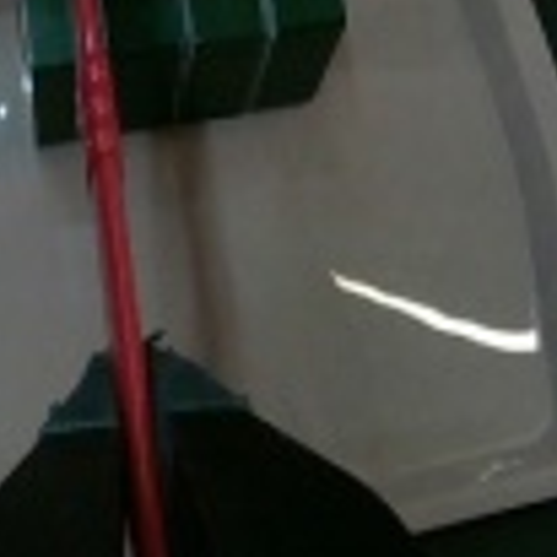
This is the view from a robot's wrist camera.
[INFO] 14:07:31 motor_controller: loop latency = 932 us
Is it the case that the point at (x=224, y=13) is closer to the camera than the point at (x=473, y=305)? Yes
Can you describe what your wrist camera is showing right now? A long, thin red object runs from the top of the view to the bottom on the left side, passing a dark green blocky object at the top and a dark shape at the bottom. Behind them is a smooth greyish surface with rounded edges and a bright streak of reflected light on the right.
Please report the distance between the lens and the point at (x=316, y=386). 27.1 cm
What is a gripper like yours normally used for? Grasping and moving objects
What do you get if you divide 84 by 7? Dividing 84 by 7 gives 12.
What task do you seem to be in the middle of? I may be handling the long red object over the grey surface, but one picture isn't enough to be sure.
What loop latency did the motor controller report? 932 microseconds
